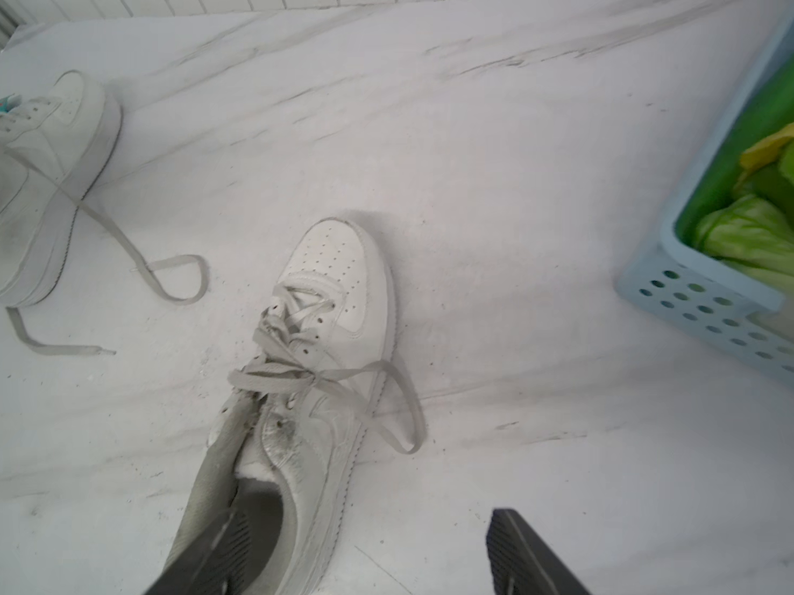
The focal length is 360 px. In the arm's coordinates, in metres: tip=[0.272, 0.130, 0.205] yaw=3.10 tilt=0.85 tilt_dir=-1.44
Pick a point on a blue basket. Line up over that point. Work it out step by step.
Blue basket: at (673, 280)
Spot straight below the gripper: (415, 493)
Offset right in the picture ≈ 0.172 m
Offset up in the picture ≈ 0.122 m
Picture right, in the arm's axes = (cos(yaw), sin(yaw)) = (cos(3.10), sin(3.10)) = (-0.999, 0.042)
Picture up, in the arm's axes = (-sin(yaw), cos(yaw)) = (-0.042, -0.999)
Move = offset right × picture right + offset up × picture up = 0.172 × (-0.999, 0.042) + 0.122 × (-0.042, -0.999) = (-0.177, -0.115) m
Goal = tip + move = (0.272, 0.130) + (-0.177, -0.115) = (0.095, 0.015) m
Distance to move = √((-0.177)² + (-0.115)²) = 0.211 m
Lined up already (within 0.02 m)? 0.211 ≥ 0.02, so no
